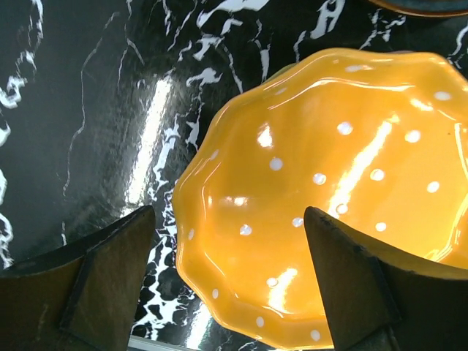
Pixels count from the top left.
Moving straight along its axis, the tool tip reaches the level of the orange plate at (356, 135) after 3.7 centimeters.
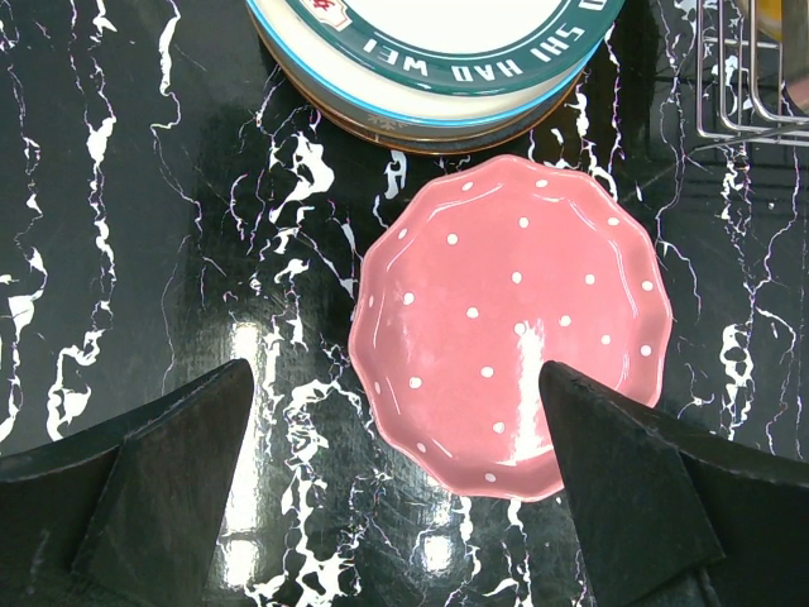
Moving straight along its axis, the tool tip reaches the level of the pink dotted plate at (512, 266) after 12.8 centimeters.
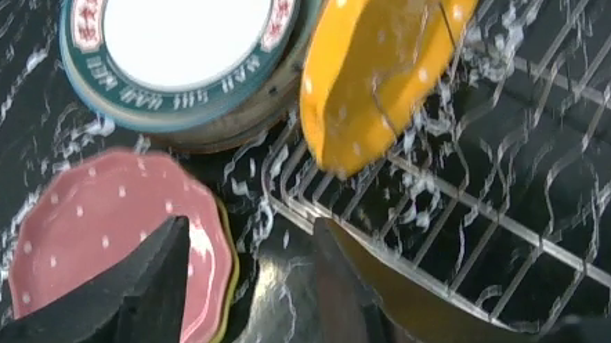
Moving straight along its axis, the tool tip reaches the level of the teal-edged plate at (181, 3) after 31.2 centimeters.
